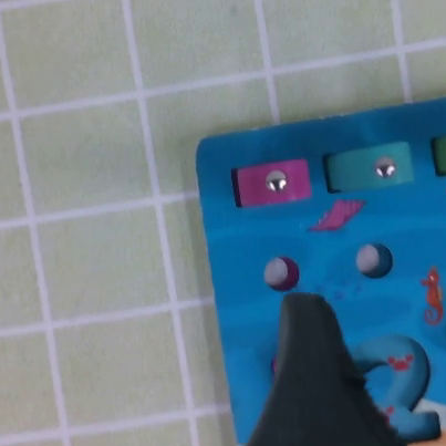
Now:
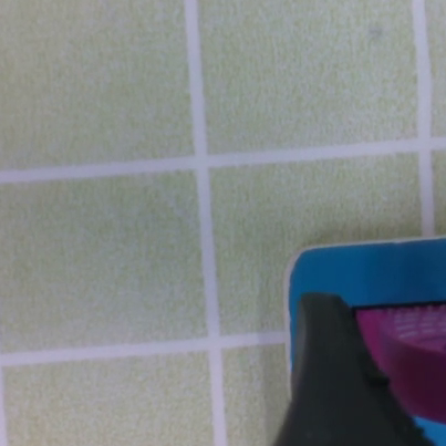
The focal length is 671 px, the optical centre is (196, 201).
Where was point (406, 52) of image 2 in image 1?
[254, 19]
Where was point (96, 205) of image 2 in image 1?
[82, 124]
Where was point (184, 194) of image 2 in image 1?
[132, 114]
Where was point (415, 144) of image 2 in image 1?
[264, 73]
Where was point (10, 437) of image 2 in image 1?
[43, 264]
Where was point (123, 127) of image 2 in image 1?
[94, 78]
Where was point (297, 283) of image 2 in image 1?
[199, 158]
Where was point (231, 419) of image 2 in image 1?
[170, 244]
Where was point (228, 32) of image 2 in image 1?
[150, 17]
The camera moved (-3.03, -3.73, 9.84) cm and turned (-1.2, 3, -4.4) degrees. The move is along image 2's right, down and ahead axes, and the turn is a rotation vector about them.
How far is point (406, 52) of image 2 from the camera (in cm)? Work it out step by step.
Same point in image 1: (254, 19)
Lens distortion: small
Without the rotation = (254, 19) rotated by (1.2, -3, 4.4) degrees = (233, 8)
Shift in x = 233 - 406 = -173 px
Pixels from centre = 233 - 196 = 37 px
Depth = (focal length · move right - pixels from centre · move ahead) / shift = (671 · (-3.03) - 37 · 9.84) / (-173) = (-2033.13 - 364.08) / (-173) = -2397.21 / (-173) = 13.9 cm
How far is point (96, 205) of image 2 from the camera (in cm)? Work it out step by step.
Same point in image 1: (82, 124)
Lens distortion: small
Without the rotation = (82, 124) rotated by (1.2, -3, 4.4) degrees = (52, 99)
Shift in y = 99 - 205 = -106 px
Pixels from centre = 99 - 201 = -102 px
Depth = (focal length · move down - pixels from centre · move ahead) / shift = (671 · (-3.73) - (-102) · 9.84) / (-106) = (-2502.83 - (-1003.68)) / (-106) = -1499.15 / (-106) = 14.1 cm
